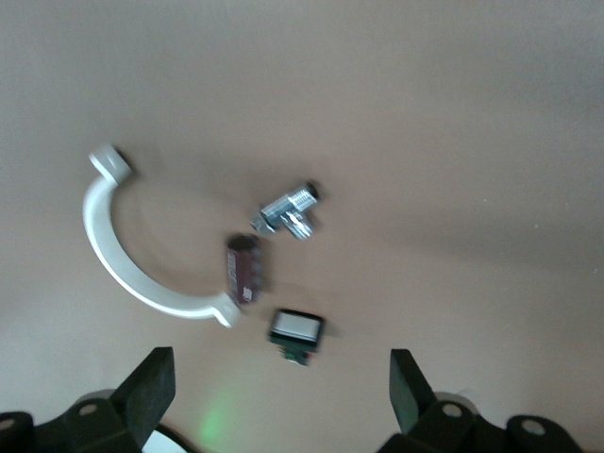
Operator: What is the depth value of the spot at (228,359)?
Options: 30.0 centimeters | 43.0 centimeters
Robot: 43.0 centimeters
Operator: Can you tell how far the spot at (388,50) is from the camera?
Options: 32.9 centimeters | 23.2 centimeters
Robot: 23.2 centimeters
Operator: I need to know: is the spot at (98,45) nearer the camera than the spot at (566,38) is?
Options: No | Yes
Robot: No
Operator: Depth to the spot at (5,275), please.
Options: 22.2 centimeters | 45.6 centimeters
Robot: 45.6 centimeters
Operator: How far is the spot at (444,329) located from the spot at (5,275)?
Options: 36.6 centimeters | 52.1 centimeters | 25.7 centimeters
Robot: 52.1 centimeters
Operator: How much is the distance from the spot at (388,50) to the spot at (525,305)?
Options: 44.1 centimeters | 22.7 centimeters | 85.3 centimeters | 11.7 centimeters
Robot: 22.7 centimeters
Operator: The spot at (566,38) and the spot at (98,45): distance?
Options: 45.5 centimeters | 31.6 centimeters | 15.3 centimeters | 22.0 centimeters
Robot: 31.6 centimeters
Operator: What distance separates the spot at (444,329) from the camera?
Options: 33.0 centimeters | 62.7 centimeters | 119.0 centimeters
Robot: 33.0 centimeters
